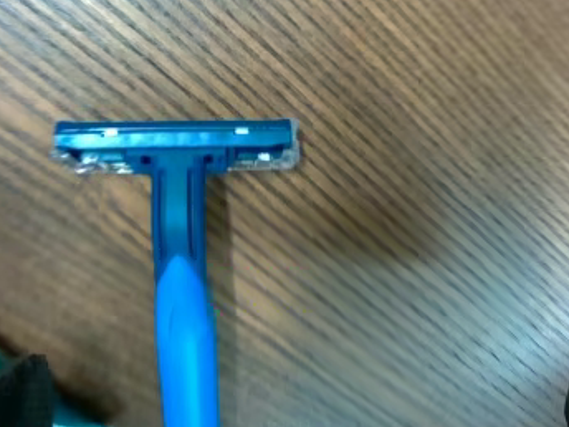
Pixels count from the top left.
[request] From the wrist camera's point of view, how high or low is the blue razor near (177, 151) relative to the gripper's aim, in millimetres?
[reply] Go 37 mm up.
[request] right of the claw: the blue razor near (177, 151)? True or false?
[reply] False.
[request] If we only count the gripper's forward direction, how far is the blue razor near (177, 151) from the fingertips, in millimetres?
[reply] Roughly 16 mm ahead of the tips.
